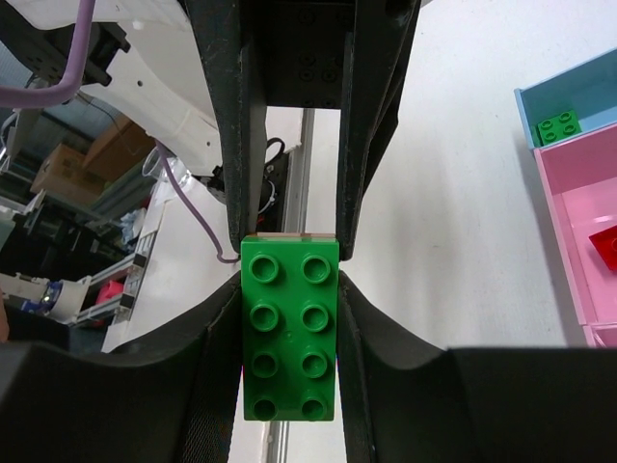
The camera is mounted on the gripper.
(1) which is deeper point column 338, row 55 or point column 483, row 281
Solution: point column 483, row 281
(2) what depth is point column 266, row 306 at
Solution: around 12.0 cm
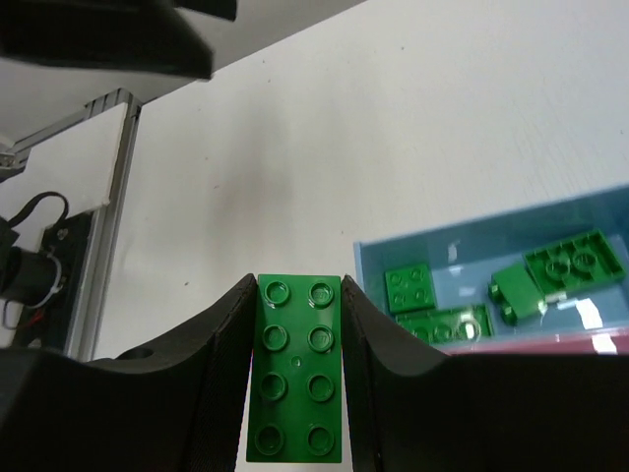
(3) which is deeper point column 35, row 58 or point column 418, row 76
Solution: point column 418, row 76
(4) what depth is point column 58, row 279 at
Solution: around 46.9 cm
